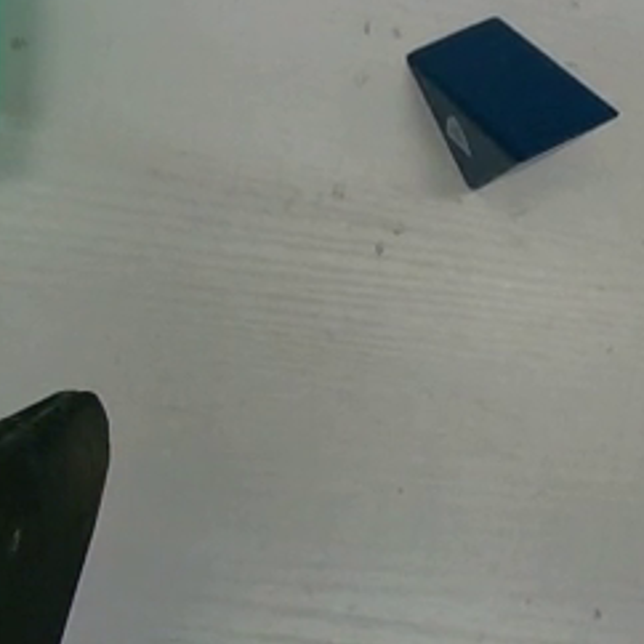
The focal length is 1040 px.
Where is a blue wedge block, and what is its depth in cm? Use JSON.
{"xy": [509, 102], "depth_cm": 25.7}
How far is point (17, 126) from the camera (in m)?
0.251
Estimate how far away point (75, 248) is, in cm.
25.2
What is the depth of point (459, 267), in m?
0.278
